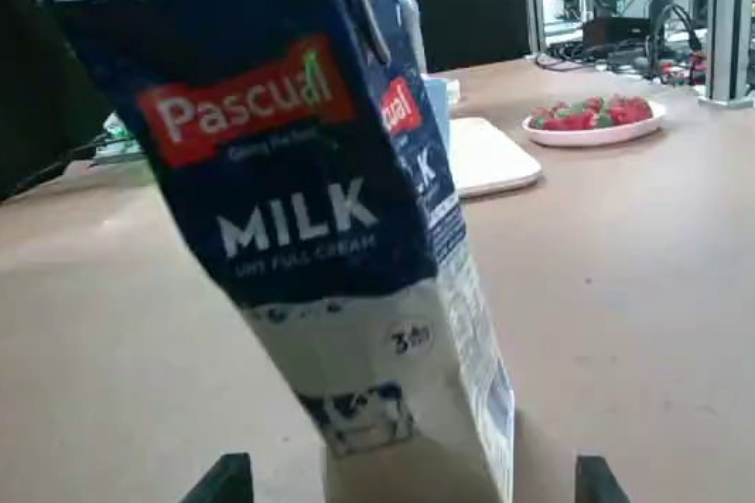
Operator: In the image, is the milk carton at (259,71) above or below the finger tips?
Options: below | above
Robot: above
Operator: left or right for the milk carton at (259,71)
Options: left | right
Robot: left
